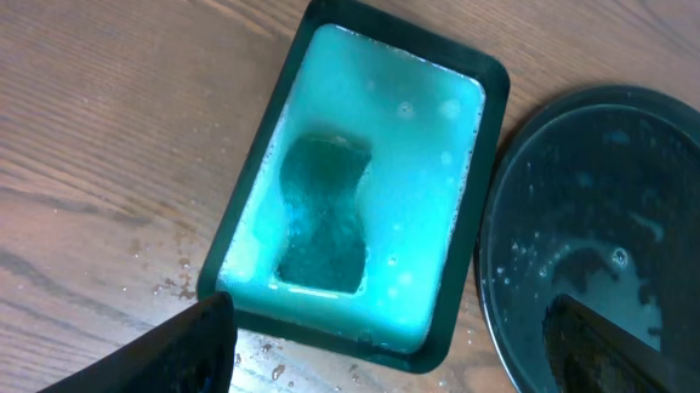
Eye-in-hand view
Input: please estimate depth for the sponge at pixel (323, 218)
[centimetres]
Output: 32.0 cm
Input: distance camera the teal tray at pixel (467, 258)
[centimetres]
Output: 33.7 cm
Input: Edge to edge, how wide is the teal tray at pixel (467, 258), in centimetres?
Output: 20.2 cm
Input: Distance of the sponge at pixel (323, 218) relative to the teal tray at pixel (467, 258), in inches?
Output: 5.0 in
